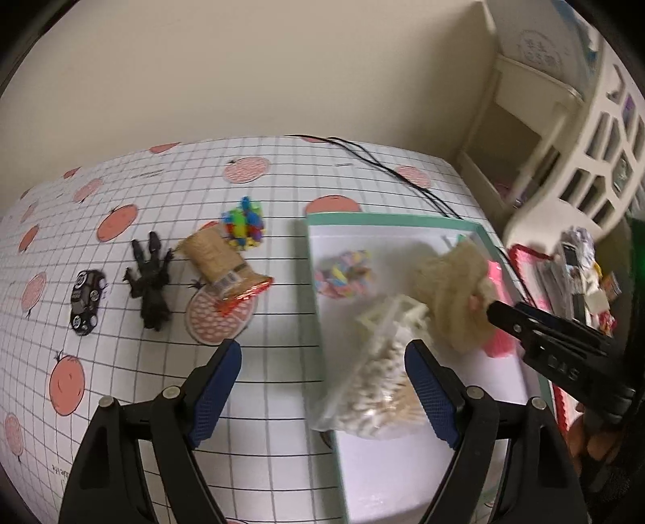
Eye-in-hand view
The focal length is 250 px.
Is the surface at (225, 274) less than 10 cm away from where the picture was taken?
no
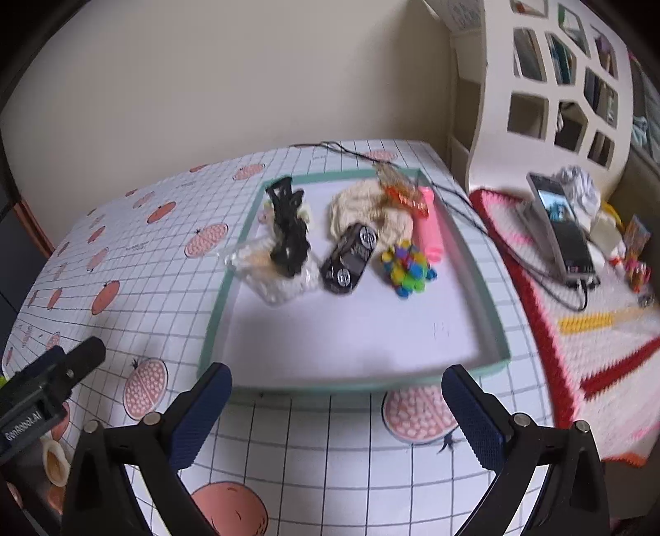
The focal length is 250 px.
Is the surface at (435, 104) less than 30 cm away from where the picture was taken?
no
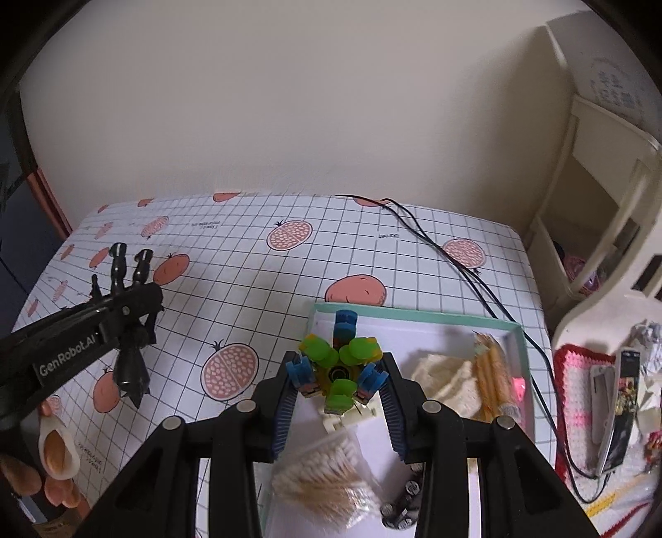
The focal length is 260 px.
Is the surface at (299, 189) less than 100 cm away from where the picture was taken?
yes
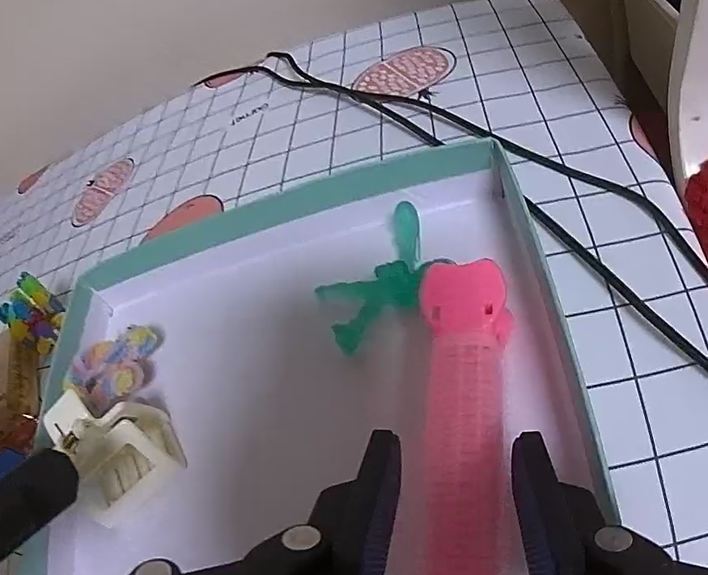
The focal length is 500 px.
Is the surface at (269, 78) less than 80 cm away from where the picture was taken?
yes
